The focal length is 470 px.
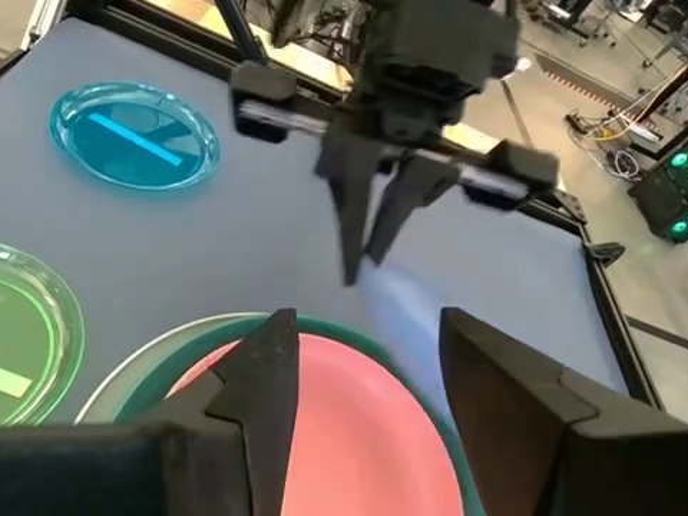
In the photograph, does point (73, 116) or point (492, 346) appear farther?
point (73, 116)

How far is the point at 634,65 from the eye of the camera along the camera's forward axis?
5275 mm

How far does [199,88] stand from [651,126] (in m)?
5.03

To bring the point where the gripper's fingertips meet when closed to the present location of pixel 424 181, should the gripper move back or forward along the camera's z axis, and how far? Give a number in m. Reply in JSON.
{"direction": "forward", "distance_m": 0.135}

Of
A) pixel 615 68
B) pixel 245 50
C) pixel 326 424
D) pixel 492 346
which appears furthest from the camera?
pixel 615 68

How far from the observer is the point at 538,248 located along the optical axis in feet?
2.14

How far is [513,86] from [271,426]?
4.58 metres

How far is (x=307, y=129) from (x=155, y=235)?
200 mm

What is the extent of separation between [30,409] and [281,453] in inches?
10.03

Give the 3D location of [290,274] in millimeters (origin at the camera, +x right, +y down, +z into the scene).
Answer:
(-50, 15, 426)

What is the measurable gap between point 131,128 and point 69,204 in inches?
4.65

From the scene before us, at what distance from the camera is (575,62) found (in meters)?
4.88

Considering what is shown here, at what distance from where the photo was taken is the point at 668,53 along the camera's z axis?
503.0cm

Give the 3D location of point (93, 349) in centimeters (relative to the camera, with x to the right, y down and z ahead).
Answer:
(-16.9, 6.2, 30.5)

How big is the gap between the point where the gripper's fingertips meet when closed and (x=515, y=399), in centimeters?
4.3

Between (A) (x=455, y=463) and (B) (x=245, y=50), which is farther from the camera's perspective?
(B) (x=245, y=50)

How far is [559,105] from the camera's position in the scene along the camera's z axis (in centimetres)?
435.7

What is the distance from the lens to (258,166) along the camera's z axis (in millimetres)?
501

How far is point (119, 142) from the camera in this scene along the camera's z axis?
0.43m

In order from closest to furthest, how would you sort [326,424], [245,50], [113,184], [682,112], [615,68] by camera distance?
[326,424] → [113,184] → [245,50] → [682,112] → [615,68]

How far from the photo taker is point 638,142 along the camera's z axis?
13.853 ft

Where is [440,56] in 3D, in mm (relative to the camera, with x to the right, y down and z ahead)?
(42, -87, 203)

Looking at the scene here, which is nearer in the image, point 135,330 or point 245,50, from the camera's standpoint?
point 135,330

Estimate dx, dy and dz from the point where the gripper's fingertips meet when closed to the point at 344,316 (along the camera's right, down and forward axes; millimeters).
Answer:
(-5, 34, 314)

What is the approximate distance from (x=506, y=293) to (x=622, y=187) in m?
3.88

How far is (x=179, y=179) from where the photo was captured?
17.08 inches

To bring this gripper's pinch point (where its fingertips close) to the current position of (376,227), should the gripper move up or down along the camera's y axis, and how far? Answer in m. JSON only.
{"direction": "up", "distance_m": 0.035}
